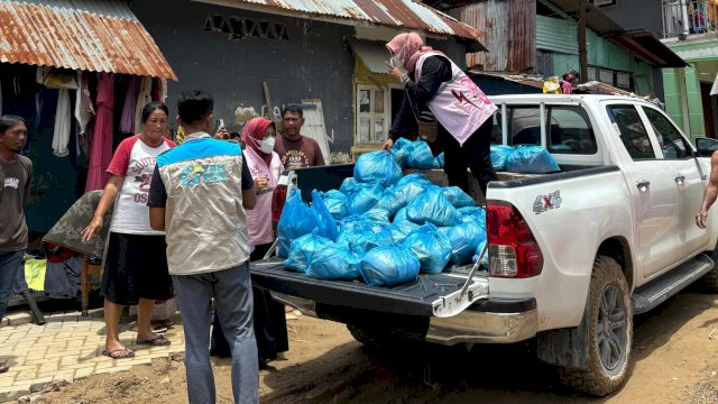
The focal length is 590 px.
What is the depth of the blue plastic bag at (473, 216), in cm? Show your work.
Edges: (458, 211), (485, 211)
Real size ≈ 16.6 cm
Apparent size = 485 - 458 = 27 px
Distance from the camera = focal length · real size / apparent size = 590 · 16.6 / 27 = 362.7 cm
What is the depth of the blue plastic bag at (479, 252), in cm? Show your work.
Edges: (484, 240), (483, 267)
Real size ≈ 15.5 cm
Apparent size = √((484 - 483)² + (267 - 240)²) = 27 px
Distance from the camera = focal length · real size / apparent size = 590 · 15.5 / 27 = 338.7 cm
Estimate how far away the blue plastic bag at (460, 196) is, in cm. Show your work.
Edges: (446, 186), (471, 206)
Real size ≈ 21.2 cm
Apparent size = √((471 - 446)² + (206 - 186)²) = 32 px
Distance from the camera = focal length · real size / apparent size = 590 · 21.2 / 32 = 390.9 cm
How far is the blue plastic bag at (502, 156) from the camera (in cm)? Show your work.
Edges: (501, 144), (501, 171)
Real size ≈ 19.9 cm
Apparent size = 171 - 144 = 27 px
Distance from the camera = focal length · real size / apparent size = 590 · 19.9 / 27 = 434.9 cm
